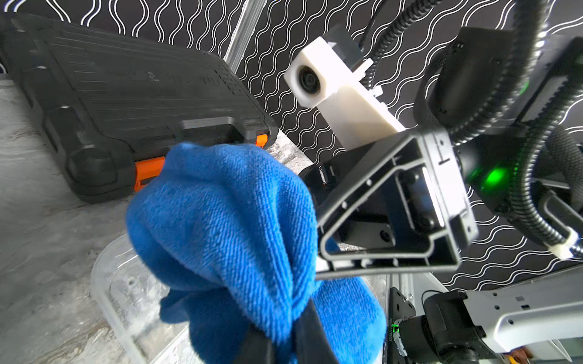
Report the depth value at the surface at column 327, row 24. I need it in inches. Digits only.
Answer: 21.3
Where along the depth axis is the surface at column 56, row 197, counting from the camera, in inches? Digits only.
Answer: 9.4
Depth reading at the surface at column 167, row 88, in inches? Digits only.
Answer: 13.6
How far off is the surface at column 79, row 276 from whoever took this picture, in inches? Digits only.
Answer: 8.4
Depth estimate for the surface at column 149, row 178, please. I need it in inches. Digits only.
Answer: 10.8
i need the depth for the surface at column 525, row 277
I need it in inches. Digits only.
Answer: 19.8
